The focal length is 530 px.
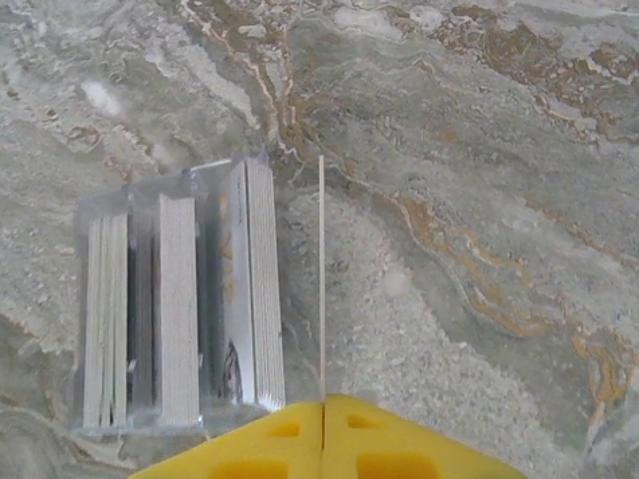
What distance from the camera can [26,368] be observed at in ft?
0.919

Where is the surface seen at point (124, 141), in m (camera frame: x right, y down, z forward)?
(-0.110, -0.055, 0.292)

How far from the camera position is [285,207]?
0.262 m

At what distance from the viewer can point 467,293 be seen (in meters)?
0.235

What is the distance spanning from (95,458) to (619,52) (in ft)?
1.043

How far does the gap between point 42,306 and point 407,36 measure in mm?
242

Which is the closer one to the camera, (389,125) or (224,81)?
(389,125)

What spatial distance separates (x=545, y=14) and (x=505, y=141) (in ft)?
0.221

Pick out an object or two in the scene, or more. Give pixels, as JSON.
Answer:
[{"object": "clear rack", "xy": [180, 307]}]

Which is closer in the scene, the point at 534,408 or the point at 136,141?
the point at 534,408

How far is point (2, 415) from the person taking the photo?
278 millimetres

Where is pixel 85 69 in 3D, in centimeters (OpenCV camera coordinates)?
(-14.0, -10.2, 30.8)

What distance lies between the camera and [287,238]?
25.9 centimetres

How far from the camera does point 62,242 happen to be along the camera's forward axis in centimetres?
28.9

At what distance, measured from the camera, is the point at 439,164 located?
248mm

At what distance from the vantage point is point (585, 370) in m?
0.218

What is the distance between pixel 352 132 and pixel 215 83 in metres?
0.083

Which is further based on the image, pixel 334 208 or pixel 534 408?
pixel 334 208
